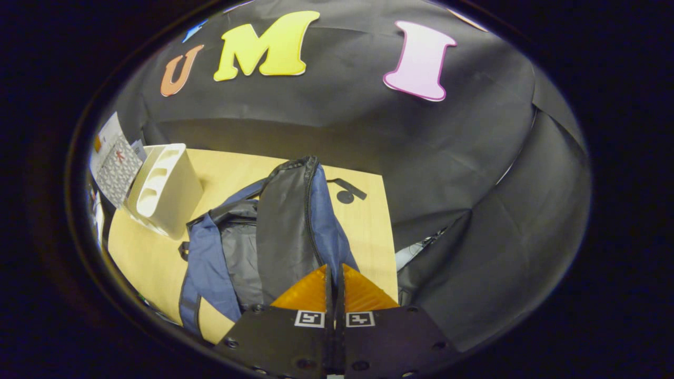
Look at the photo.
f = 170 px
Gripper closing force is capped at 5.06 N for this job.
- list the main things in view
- backpack, table, off-white holder, colorful letters, black fabric, gripper
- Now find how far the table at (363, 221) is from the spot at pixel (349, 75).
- About 18.4 inches apart.
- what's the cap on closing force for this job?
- The closing force is capped at 5.06 N.
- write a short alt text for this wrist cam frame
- A gripper with orange fingertips points at a bag on a wooden-looking table, with black fabric and colorful letters behind it.
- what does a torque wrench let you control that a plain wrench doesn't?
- how tight the fastener gets
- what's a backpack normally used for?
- carrying belongings on your back
